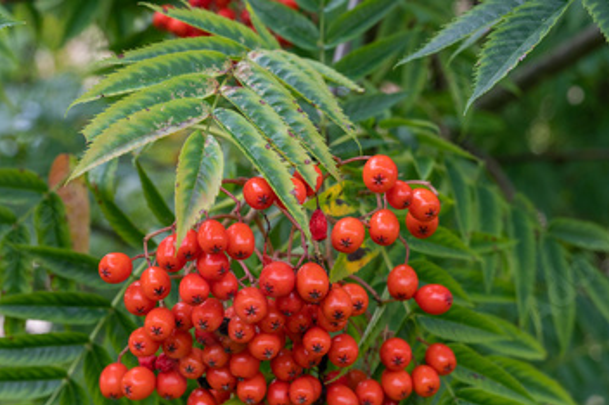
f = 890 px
Which is farther out, the spot at column 82, row 362 or the green leaflet near column 158, row 73? Answer in a sentence. In terms of distance to the camera, between the spot at column 82, row 362 and the green leaflet near column 158, row 73 the larger belongs to the spot at column 82, row 362.
In this photo, does the red berry cluster near column 275, row 315 lie less than 20 inches from the point the shot was taken from? Answer yes or no. yes
Find the depth of the spot at column 485, row 212. Answer in a sentence. The spot at column 485, row 212 lies at roughly 15.4 inches from the camera.
Could you estimate how far the spot at column 326, row 347 is from the camera? Answer in a sentence. Measured from the camera, the spot at column 326, row 347 is 10.7 inches away.
Based on this photo, what's the distance between the spot at column 196, row 75 and the spot at column 485, row 212? Answer in a sentence. The segment joining the spot at column 196, row 75 and the spot at column 485, row 212 has a length of 6.9 inches.
How far away from the viewer does the spot at column 196, row 75 sit? Answer in a sentence. From the lens, the spot at column 196, row 75 is about 10.3 inches away.
